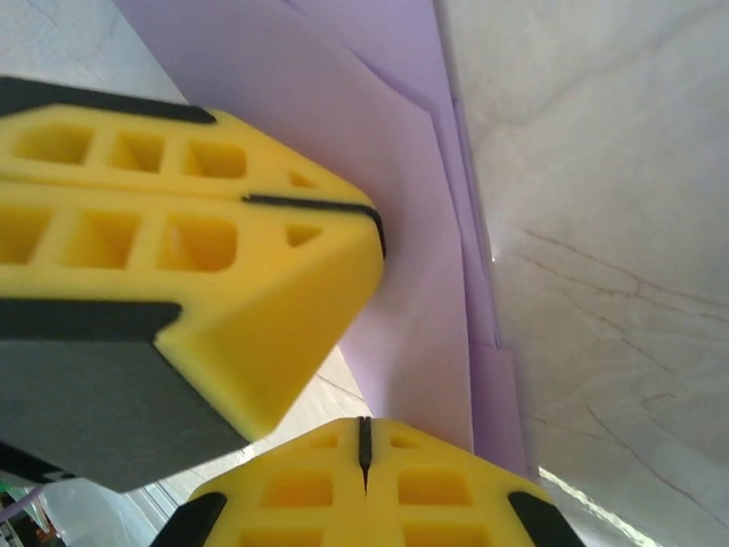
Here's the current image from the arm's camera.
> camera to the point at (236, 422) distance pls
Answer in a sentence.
The depth is 68 mm.
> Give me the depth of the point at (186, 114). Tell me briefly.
Maybe 81 mm.
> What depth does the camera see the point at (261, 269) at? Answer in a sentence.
It's 61 mm away.
